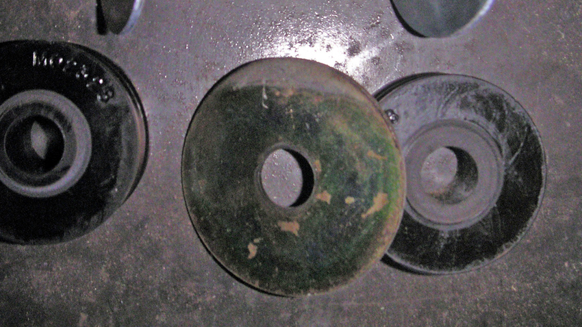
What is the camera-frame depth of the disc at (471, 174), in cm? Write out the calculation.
Opposite edges: (458, 74), (458, 272)
True size parallel to the image plane ≈ 7.5 cm
Apparent size = 272 - 74 = 198 px
Focal length ≈ 750 px
Depth = focal length × true size / apparent size = 750 × 7.5 / 198 = 28.4 cm
